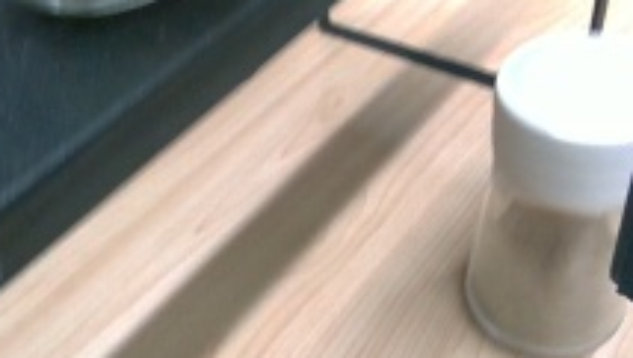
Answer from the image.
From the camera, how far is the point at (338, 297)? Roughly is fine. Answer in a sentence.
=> That's 11 in.
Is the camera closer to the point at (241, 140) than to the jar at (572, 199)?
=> Nope
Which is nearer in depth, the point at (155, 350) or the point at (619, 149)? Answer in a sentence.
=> The point at (619, 149) is nearer.
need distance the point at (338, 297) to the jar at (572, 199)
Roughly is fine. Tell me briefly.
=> Around 5 in, point to point.
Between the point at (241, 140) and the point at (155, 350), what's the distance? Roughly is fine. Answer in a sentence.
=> The distance is about 5 in.
